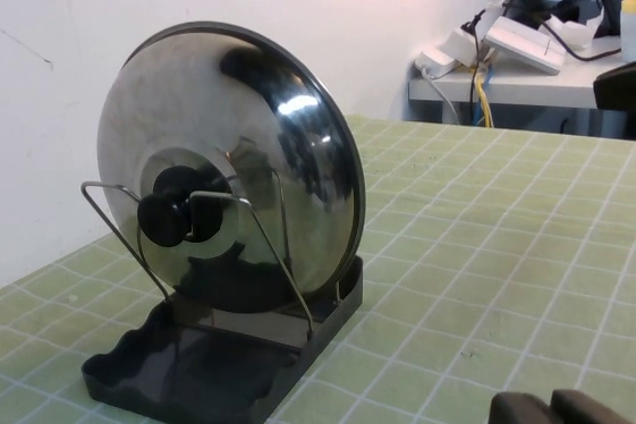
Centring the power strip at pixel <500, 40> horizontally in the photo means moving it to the left.
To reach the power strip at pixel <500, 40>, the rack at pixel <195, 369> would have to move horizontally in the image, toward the right.
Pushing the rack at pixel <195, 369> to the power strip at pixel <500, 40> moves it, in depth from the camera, farther
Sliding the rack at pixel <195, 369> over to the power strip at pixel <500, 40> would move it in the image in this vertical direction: up.
